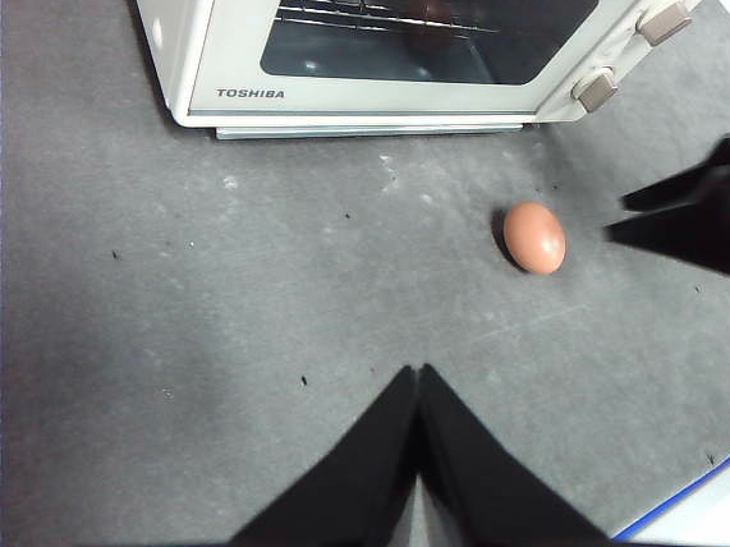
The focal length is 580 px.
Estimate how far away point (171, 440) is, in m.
0.288
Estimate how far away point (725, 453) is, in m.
0.459
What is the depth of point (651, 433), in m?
0.434
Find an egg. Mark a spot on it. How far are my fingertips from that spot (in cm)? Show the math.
Where the fingertips would meet: at (423, 380), depth ~ 12.3 cm
Egg: at (532, 230), depth ~ 44.6 cm
Ahead = object depth - fingertip depth = 44.6 - 12.3 = 32.3 cm
Right of the fingertips ~ 8.6 cm
Down from the fingertips ~ -3.8 cm
Total distance = sqrt(ahead**2 + right**2 + down**2) = sqrt(32.3**2 + 8.6**2 + (-3.8)**2) = 33.6 cm
